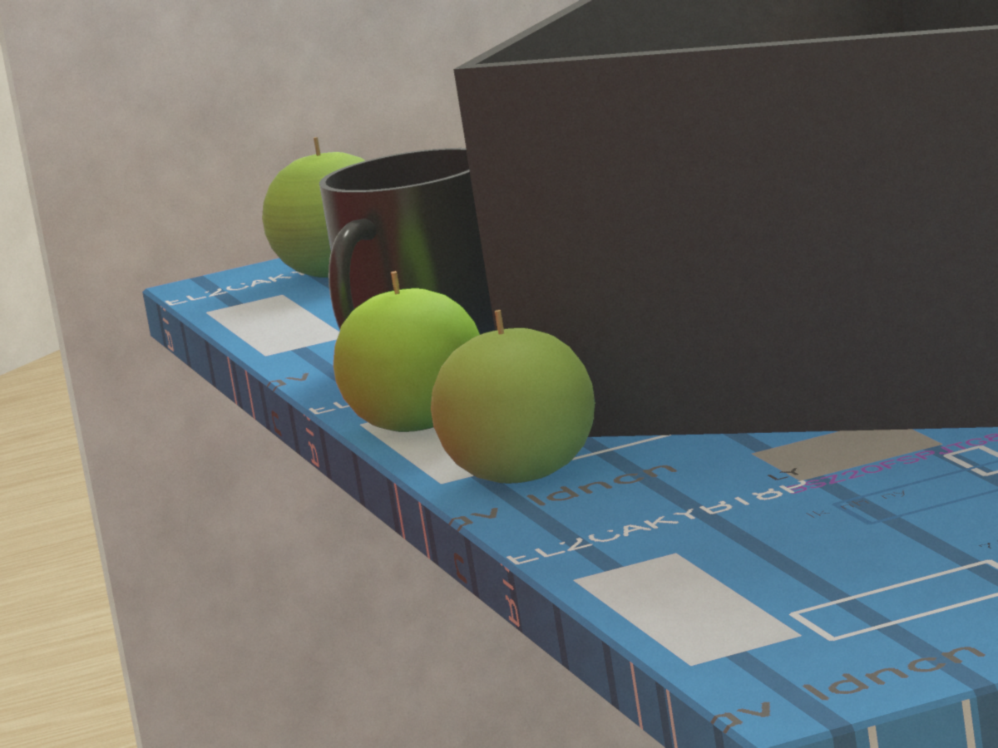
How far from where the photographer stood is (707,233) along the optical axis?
4.935ft

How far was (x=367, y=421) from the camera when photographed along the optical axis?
1.606 m

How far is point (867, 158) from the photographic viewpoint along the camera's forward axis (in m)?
1.465

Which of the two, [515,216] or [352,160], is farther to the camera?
[352,160]

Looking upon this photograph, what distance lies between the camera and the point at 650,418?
1.542 meters

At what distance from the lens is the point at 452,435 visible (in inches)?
58.51

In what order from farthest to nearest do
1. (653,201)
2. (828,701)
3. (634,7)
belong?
1. (634,7)
2. (653,201)
3. (828,701)

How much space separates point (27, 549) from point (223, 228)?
6.796 feet

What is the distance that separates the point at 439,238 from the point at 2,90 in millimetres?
3504

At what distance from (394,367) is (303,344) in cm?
23.1

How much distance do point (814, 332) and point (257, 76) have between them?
2.591 ft

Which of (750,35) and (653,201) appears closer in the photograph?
(653,201)

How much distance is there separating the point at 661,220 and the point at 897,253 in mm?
106

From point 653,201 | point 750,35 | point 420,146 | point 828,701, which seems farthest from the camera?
point 420,146

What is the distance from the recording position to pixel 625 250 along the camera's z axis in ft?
4.995

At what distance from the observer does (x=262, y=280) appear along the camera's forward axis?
76.96 inches

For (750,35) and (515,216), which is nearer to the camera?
(515,216)

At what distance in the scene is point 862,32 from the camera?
2.001 meters

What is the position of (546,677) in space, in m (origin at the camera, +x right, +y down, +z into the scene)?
(0.032, 0.205, 2.364)

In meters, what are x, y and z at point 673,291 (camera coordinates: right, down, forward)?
(0.075, -0.036, 1.519)

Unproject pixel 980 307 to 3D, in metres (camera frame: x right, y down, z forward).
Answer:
(0.201, -0.028, 1.465)

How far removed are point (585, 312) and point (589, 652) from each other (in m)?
0.253

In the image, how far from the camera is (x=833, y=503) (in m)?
1.413
